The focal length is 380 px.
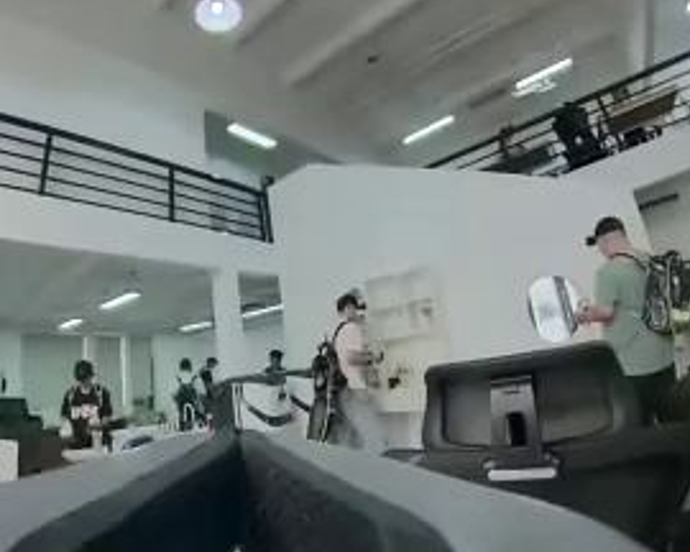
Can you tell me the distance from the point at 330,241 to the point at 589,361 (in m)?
3.822

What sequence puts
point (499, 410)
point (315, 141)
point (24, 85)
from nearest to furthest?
1. point (499, 410)
2. point (24, 85)
3. point (315, 141)

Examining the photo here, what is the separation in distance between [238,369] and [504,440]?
384.7cm

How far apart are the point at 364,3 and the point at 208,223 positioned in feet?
12.347

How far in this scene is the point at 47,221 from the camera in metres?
2.621

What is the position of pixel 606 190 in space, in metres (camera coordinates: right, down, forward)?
(2.219, -0.667, 3.051)

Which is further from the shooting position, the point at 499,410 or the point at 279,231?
the point at 279,231

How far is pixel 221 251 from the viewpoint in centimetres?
416.6

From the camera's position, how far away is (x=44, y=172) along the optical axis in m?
2.802

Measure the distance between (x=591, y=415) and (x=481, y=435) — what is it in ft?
0.541

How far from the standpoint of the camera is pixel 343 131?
686.2 cm

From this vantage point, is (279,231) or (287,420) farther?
(279,231)

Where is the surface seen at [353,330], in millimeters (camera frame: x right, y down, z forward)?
(96, 544, 3877)

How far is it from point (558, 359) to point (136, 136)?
4.442m

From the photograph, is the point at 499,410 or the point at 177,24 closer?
the point at 499,410

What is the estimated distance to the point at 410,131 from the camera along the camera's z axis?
724.0 cm

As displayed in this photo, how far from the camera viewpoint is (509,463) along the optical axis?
52.8 cm

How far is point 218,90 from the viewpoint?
474.5 centimetres

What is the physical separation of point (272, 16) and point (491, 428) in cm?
580.3

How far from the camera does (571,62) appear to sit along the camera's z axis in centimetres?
578.9

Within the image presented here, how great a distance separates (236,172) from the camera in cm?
539.9

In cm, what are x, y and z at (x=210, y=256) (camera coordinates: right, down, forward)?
(-145.2, -20.3, 403.1)

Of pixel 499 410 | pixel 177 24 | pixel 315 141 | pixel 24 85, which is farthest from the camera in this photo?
pixel 315 141
